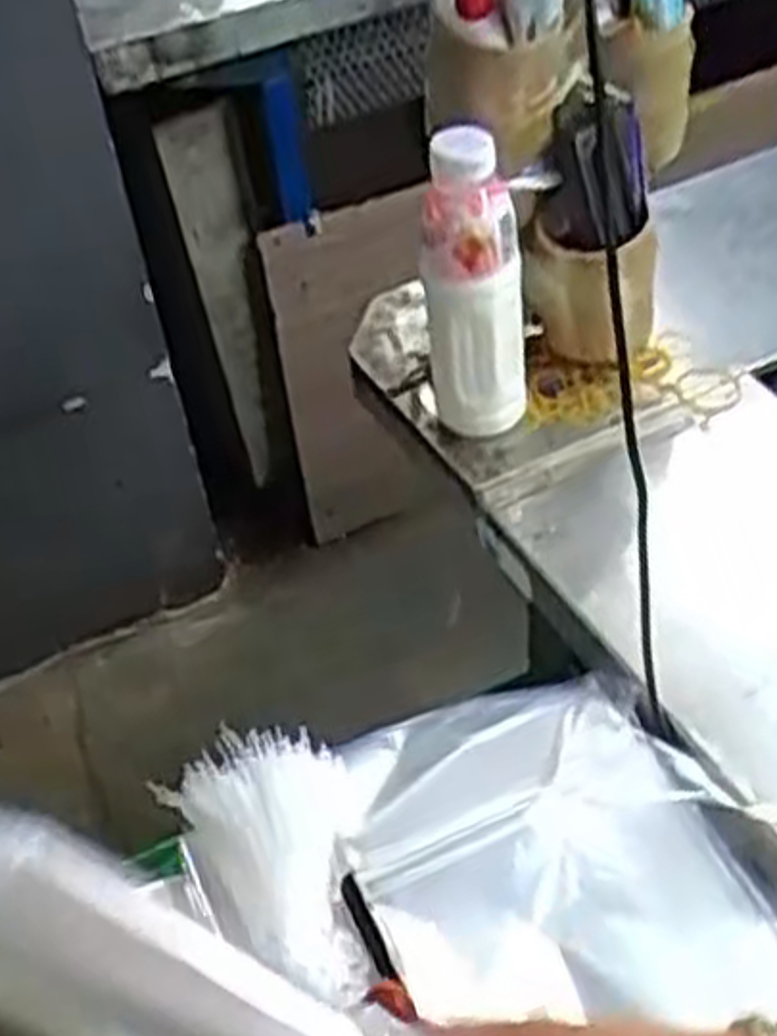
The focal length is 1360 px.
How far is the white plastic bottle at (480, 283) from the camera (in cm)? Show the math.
Opposite edges: (464, 124), (478, 441)
Real size ~ 20.7 cm
Apparent size = sqrt((478 - 464)**2 + (441 - 124)**2) = 317 px
Depth = focal length * real size / apparent size = 1360 * 20.7 / 317 = 88.8 cm
